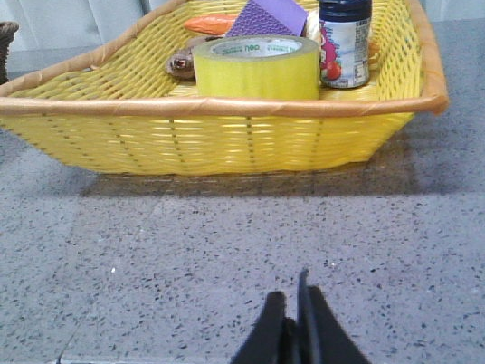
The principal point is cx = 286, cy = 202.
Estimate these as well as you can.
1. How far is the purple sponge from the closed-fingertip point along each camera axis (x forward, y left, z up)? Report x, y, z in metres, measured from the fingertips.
(0.321, 0.022, 0.216)
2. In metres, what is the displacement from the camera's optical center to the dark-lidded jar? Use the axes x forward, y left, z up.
(0.405, -0.052, 0.147)
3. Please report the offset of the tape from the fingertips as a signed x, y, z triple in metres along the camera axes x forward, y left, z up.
(0.235, 0.025, 0.138)
